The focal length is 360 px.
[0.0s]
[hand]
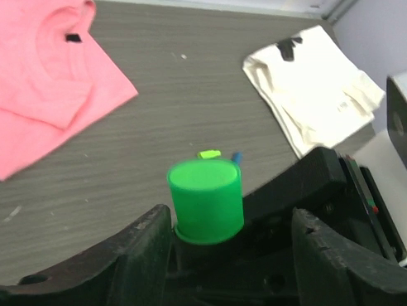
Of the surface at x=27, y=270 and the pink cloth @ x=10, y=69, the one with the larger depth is the pink cloth @ x=10, y=69.
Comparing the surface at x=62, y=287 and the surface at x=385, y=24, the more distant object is the surface at x=385, y=24.
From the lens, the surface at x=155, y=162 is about 0.534 metres away.
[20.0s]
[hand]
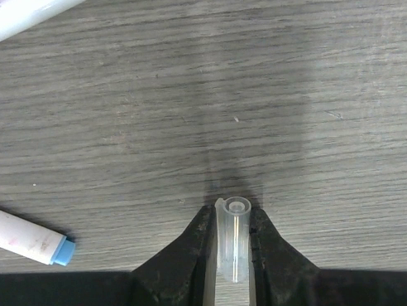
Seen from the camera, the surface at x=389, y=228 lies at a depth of 0.148 metres.
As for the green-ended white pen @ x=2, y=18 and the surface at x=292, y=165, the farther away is the surface at x=292, y=165.
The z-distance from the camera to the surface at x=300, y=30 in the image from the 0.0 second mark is 0.768 metres.
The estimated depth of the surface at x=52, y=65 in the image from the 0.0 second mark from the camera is 0.518 metres.
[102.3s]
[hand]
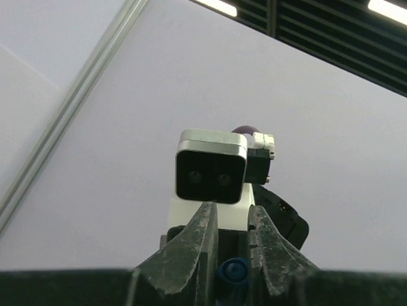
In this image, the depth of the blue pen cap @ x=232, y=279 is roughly 0.118 metres.
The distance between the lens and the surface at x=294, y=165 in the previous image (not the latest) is 0.135 metres.
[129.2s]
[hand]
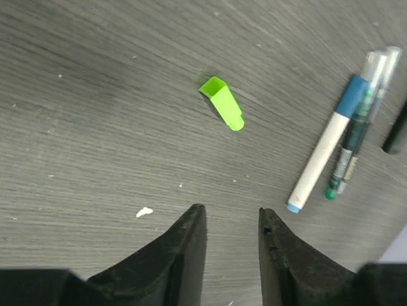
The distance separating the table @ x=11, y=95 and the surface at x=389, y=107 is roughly 0.303 metres.
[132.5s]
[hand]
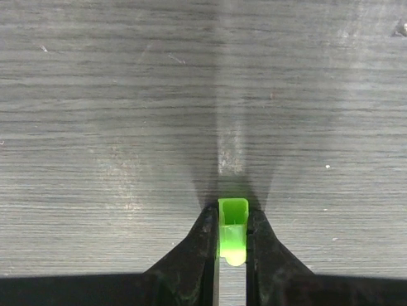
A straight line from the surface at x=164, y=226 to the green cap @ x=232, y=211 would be 0.038 metres long.
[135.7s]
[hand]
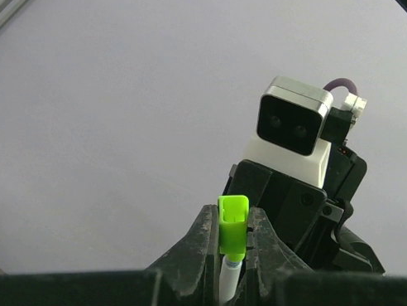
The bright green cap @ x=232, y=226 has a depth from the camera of 0.117 metres.
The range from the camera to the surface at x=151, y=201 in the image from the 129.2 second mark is 0.220 metres.
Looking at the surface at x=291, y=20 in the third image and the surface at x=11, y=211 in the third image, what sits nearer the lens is the surface at x=11, y=211 in the third image.
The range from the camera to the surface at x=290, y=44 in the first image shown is 0.691 metres.
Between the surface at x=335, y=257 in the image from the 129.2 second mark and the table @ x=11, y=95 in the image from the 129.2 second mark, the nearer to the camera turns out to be the table @ x=11, y=95 in the image from the 129.2 second mark.
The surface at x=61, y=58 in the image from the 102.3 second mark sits 0.785 metres from the camera.
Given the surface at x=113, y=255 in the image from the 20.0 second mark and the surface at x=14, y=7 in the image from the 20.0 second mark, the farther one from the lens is the surface at x=113, y=255 in the image from the 20.0 second mark.
